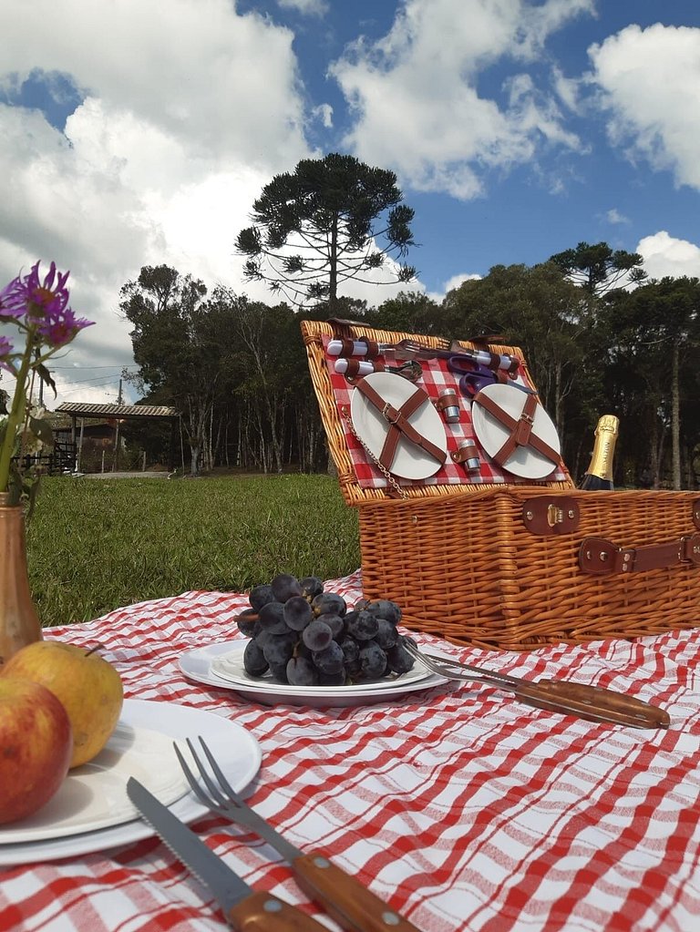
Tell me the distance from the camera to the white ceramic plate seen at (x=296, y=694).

0.93 m.

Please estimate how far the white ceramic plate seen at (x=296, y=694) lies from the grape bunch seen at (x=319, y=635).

Best guess: 0.06 m.

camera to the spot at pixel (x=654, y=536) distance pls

Approximately 1.38 m.

